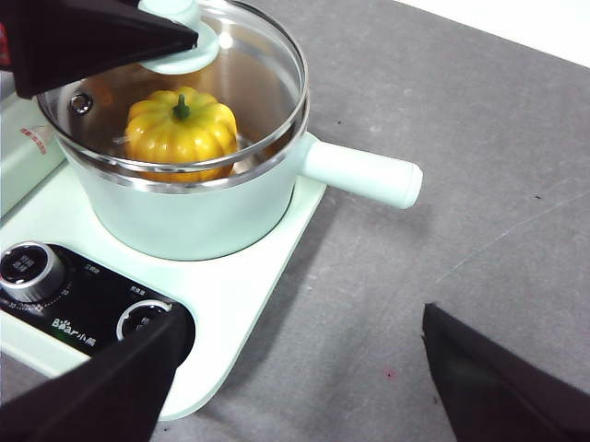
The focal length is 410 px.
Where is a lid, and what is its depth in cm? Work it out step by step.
Position in the image: (90, 124)
Endpoints: (92, 163), (296, 44)
Size in the image = sqrt((296 - 92)^2 + (163 - 44)^2) = 236 px
True size: about 15.1 cm
Distance from the camera = focal length * true size / size in the image = 410 * 15.1 / 236 = 26.2 cm
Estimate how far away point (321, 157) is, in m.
0.277
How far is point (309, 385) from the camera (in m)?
0.307
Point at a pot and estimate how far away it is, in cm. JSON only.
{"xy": [206, 220], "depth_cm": 25.0}
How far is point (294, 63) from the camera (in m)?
0.279
